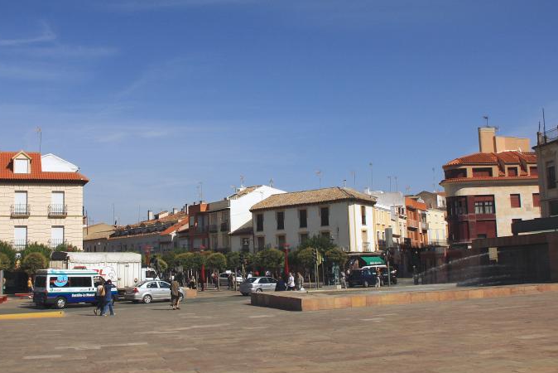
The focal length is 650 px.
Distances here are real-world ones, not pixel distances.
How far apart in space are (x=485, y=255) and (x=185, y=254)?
34.2 m

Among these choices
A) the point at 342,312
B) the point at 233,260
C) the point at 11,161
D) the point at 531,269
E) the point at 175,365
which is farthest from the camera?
the point at 233,260

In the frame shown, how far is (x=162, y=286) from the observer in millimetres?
39298

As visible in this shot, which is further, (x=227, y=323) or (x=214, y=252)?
(x=214, y=252)

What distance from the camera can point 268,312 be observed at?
2584 centimetres

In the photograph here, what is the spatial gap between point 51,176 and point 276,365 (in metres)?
47.7

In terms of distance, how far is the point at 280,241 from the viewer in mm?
73846

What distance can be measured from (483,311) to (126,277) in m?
29.0

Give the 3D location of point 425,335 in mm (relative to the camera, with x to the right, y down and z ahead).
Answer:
(3541, 3594, 16233)

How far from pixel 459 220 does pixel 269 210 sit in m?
20.8

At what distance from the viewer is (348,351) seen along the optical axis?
14.1 m

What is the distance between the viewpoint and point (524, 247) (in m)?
36.6

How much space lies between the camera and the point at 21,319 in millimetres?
26979

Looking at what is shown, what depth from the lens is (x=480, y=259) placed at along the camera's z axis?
132 ft

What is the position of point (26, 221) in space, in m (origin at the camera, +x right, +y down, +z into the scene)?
(-21.39, 3.00, 54.46)

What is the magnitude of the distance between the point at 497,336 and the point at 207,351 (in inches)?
261

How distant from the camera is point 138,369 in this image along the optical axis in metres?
12.5

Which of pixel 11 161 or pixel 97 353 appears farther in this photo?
pixel 11 161

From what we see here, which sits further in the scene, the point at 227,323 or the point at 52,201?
the point at 52,201

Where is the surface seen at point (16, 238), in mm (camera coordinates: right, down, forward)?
(-22047, 4358, 53843)

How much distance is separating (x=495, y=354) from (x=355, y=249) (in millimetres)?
55222

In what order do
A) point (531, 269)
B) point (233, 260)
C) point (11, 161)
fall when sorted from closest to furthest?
point (531, 269)
point (11, 161)
point (233, 260)

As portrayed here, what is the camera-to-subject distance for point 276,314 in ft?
81.5
